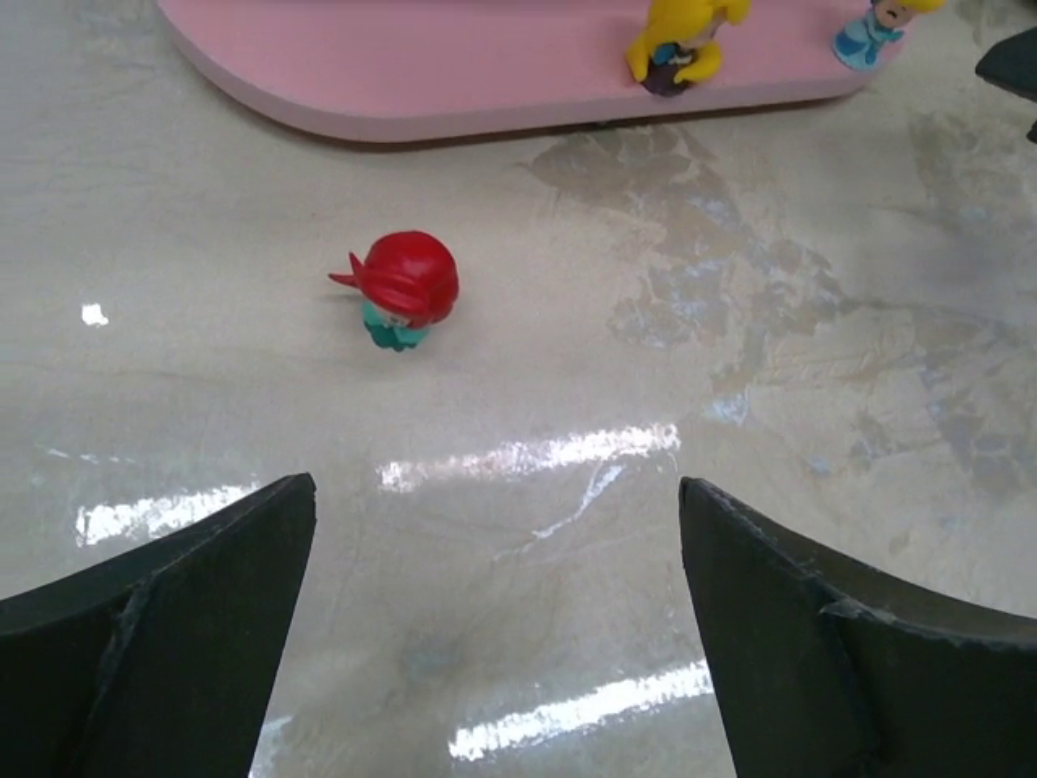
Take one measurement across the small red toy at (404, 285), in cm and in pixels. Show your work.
True size ≈ 3.3 cm
Endpoints: (376, 244), (430, 324)
Apparent size = √((430 − 376)² + (324 − 244)²) = 97 px
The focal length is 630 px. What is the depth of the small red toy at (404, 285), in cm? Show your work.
Distance = focal length × true size ÷ apparent size = 630 × 3.3 ÷ 97 = 21.4 cm
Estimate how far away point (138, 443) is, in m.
0.219
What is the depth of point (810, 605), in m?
0.084
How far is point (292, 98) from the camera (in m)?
0.241
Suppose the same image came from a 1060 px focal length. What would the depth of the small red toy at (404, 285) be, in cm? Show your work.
Distance = focal length × true size ÷ apparent size = 1060 × 3.3 ÷ 97 = 36.1 cm
